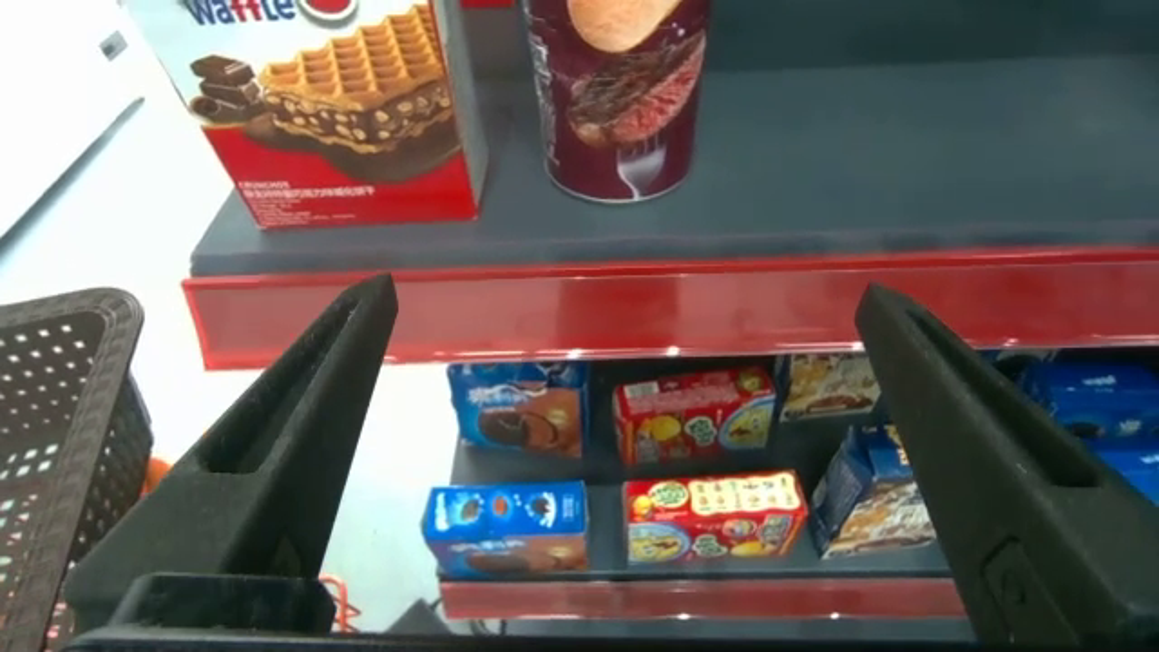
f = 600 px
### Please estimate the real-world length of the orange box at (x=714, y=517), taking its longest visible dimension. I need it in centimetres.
About 14.2 cm

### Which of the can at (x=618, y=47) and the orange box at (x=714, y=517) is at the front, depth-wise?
The can

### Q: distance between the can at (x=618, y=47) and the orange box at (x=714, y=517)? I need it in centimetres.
About 37.6 cm

